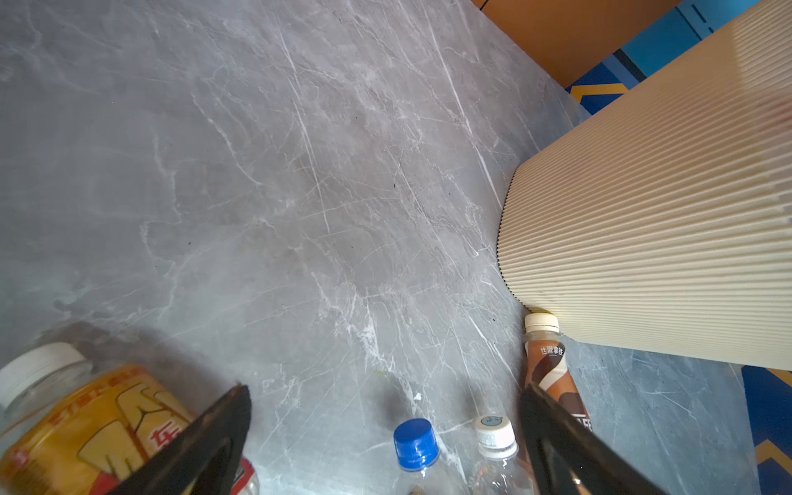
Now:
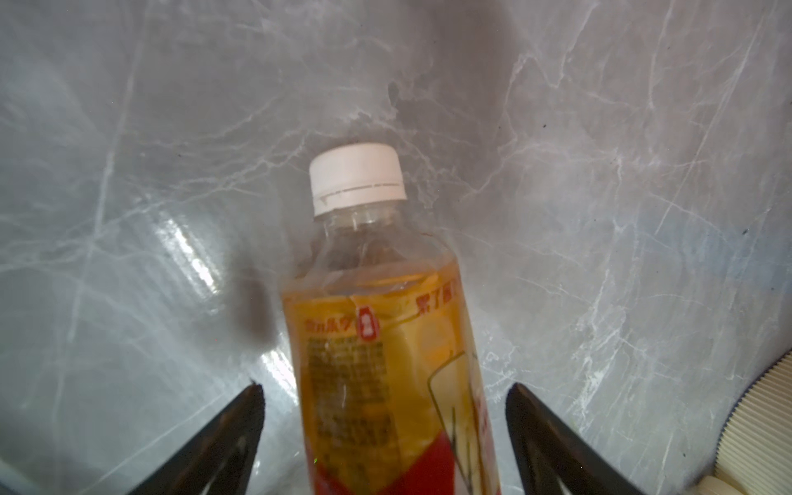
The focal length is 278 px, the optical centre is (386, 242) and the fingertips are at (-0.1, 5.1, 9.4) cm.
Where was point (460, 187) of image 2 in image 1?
[151, 313]
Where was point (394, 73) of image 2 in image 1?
[52, 296]
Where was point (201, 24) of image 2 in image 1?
out of view
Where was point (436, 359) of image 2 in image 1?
[80, 440]
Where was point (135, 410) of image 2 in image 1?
out of view
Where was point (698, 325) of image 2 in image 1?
[417, 248]
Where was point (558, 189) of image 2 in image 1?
[230, 262]
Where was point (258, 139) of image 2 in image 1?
out of view
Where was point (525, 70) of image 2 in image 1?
[151, 230]
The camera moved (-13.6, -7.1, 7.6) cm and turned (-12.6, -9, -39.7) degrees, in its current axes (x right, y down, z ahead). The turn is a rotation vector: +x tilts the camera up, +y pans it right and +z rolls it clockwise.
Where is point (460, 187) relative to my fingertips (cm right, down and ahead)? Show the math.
Match in image 1: (151, 313)
Lens distortion: small
Corrected for the turn = (151, 313) rotated by (12.6, 9, 39.7) degrees = (237, 113)
Disparity in x = 237 - 460 = -223 px
Pixels from centre = 237 - 386 = -149 px
Depth = (focal length × move right - pixels from centre × move ahead) / disparity = (278 × (-13.6) - (-149) × 7.6) / (-223) = (-3780.8 - (-1132.4)) / (-223) = -2648.4 / (-223) = 11.9 cm
Right of the camera ≈ 3.2 cm
Down from the camera ≈ -2.2 cm
From the fingertips = (right, down, depth) - fingertips = (3.2, -2.2, 11.9) - (-0.1, 5.1, 9.4) = (3.3, -7.3, 2.5) cm
Between the fingers? no
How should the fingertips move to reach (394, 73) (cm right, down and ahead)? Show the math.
Match in image 1: (52, 296)
Lens distortion: small
Corrected for the turn = (52, 296) rotated by (12.6, 9, 39.7) degrees = (180, 44)
Disparity in x = 180 - 394 = -214 px
Pixels from centre = 180 - 386 = -206 px
Depth = (focal length × move right - pixels from centre × move ahead) / disparity = (278 × (-13.6) - (-206) × 7.6) / (-214) = (-3780.8 - (-1565.6)) / (-214) = -2215.2 / (-214) = 10.4 cm
Right of the camera ≈ 0.3 cm
Down from the camera ≈ -6.0 cm
From the fingertips = (right, down, depth) - fingertips = (0.3, -6.0, 10.4) - (-0.1, 5.1, 9.4) = (0.4, -11.1, 1.0) cm
Between the fingers? no
